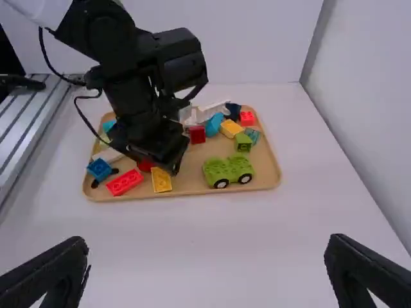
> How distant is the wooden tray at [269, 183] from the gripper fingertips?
Approx. 415 mm
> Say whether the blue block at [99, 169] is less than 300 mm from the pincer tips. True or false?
False
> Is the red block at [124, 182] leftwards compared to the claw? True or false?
True
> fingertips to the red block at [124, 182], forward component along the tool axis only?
Approx. 329 mm
